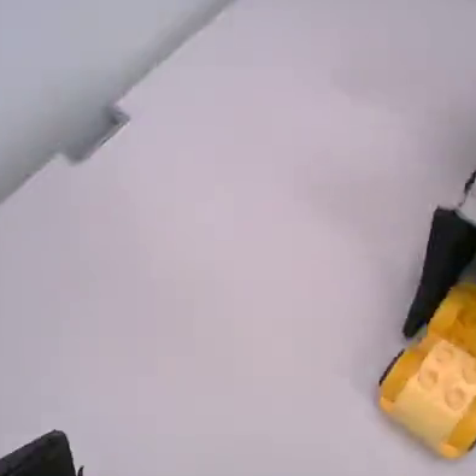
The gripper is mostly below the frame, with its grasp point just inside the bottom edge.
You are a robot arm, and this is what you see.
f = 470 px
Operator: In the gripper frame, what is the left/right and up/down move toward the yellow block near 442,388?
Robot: 7.3 centimetres to the right, 8.3 centimetres down
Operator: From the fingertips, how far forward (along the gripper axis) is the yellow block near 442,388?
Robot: 12.5 centimetres
